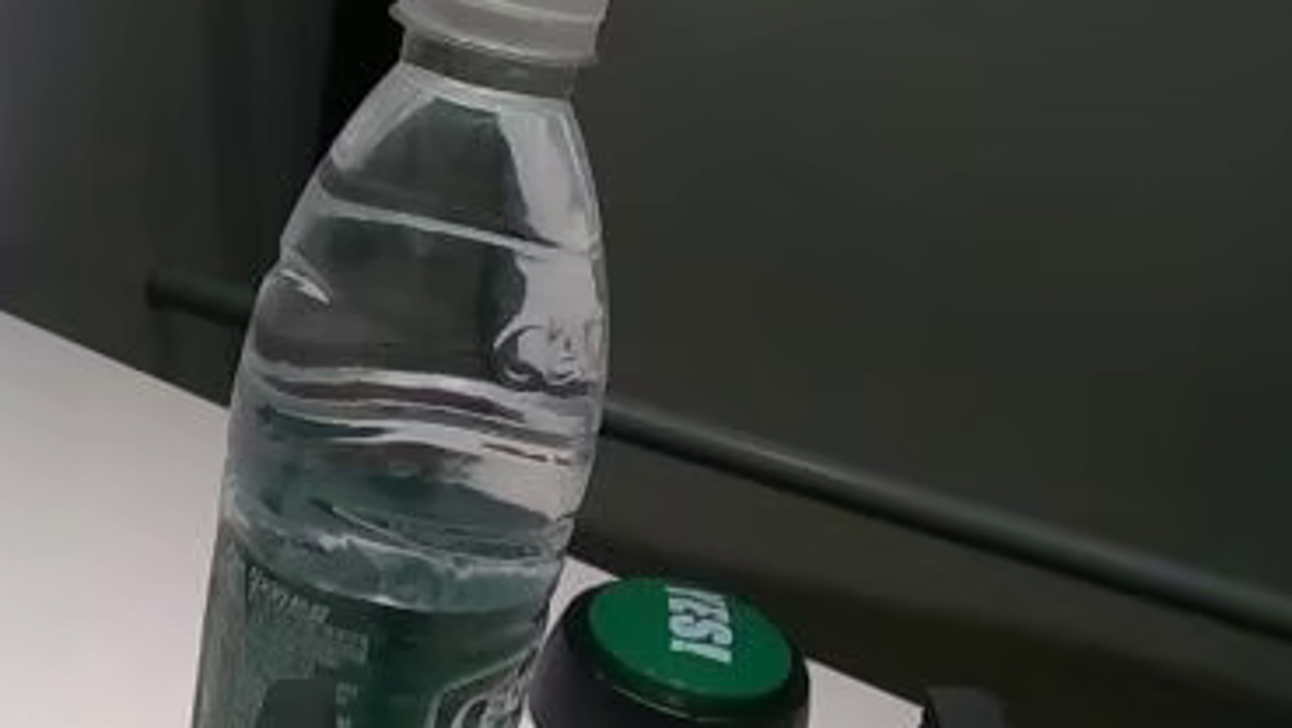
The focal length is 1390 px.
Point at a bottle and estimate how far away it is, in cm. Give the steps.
Pixel: (407, 505)
Opposite edges: (231, 431), (584, 502)
Size in the image = sqrt((584 - 231)^2 + (502 - 431)^2) = 360 px
Actual size: about 6.3 cm
Distance from the camera = focal length * actual size / size in the image = 1390 * 6.3 / 360 = 24.3 cm
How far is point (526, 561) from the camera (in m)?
0.24
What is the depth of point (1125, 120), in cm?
82.3
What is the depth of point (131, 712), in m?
0.39
